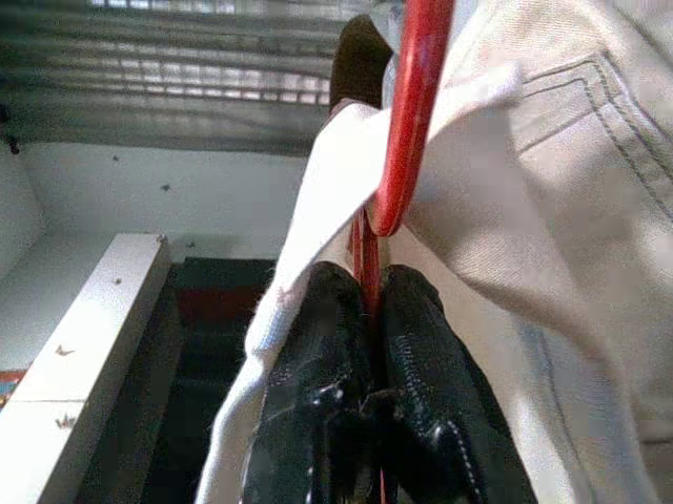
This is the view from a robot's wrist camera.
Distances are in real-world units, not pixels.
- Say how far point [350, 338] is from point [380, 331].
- Roughly 9 millimeters
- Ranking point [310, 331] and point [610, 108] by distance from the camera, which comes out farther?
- Point [610, 108]
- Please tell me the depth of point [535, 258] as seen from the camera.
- Roughly 92 millimeters
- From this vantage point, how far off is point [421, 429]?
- Roughly 58 millimeters
